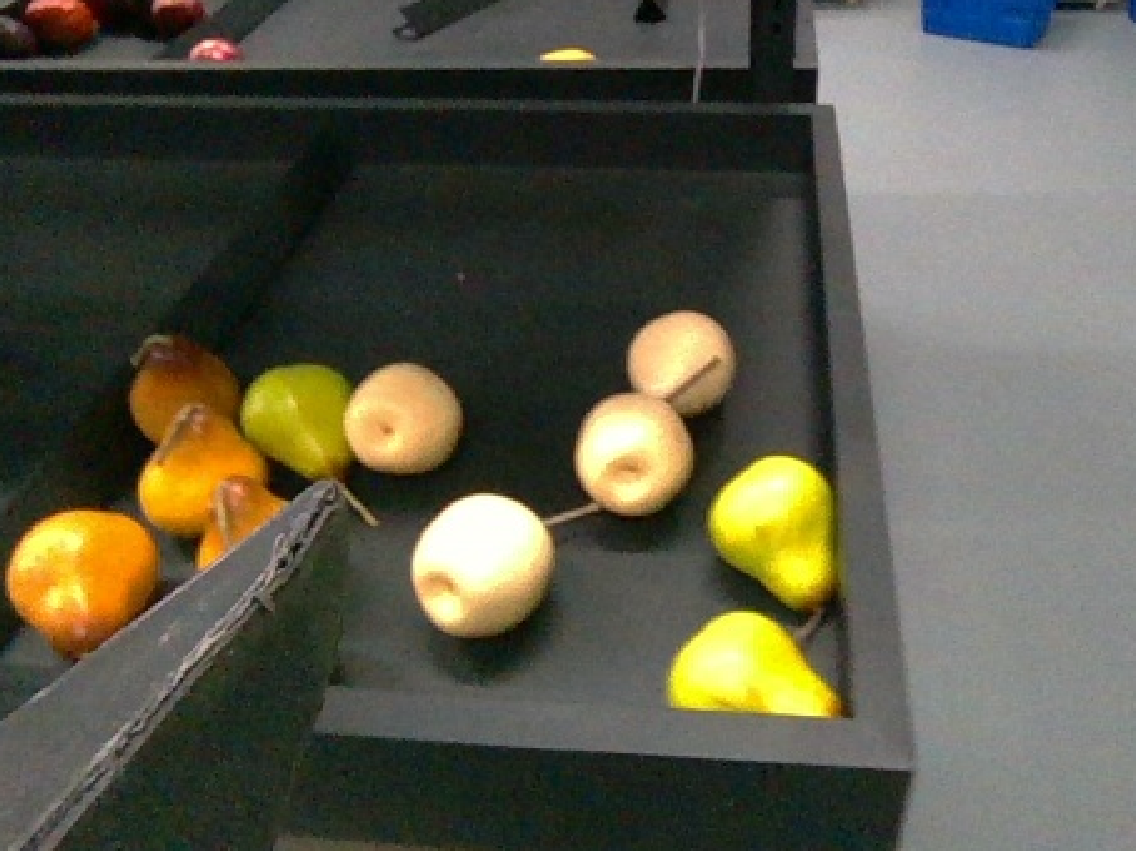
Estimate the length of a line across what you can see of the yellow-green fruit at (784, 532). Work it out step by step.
Actual size ≈ 7.0 cm
Edges: (754, 574), (824, 477)
Size in pixels = √((824 - 754)² + (574 - 477)²) = 120 px
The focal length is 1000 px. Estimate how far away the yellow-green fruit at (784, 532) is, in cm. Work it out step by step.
Distance = focal length × actual size / size in pixels = 1000 × 7.0 / 120 = 58.3 cm
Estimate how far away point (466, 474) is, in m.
0.692
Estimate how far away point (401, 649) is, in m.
0.572
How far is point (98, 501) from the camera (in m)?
0.666
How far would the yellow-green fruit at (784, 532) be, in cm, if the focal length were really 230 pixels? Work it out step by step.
Distance = focal length × actual size / size in pixels = 230 × 7.0 / 120 = 13.4 cm
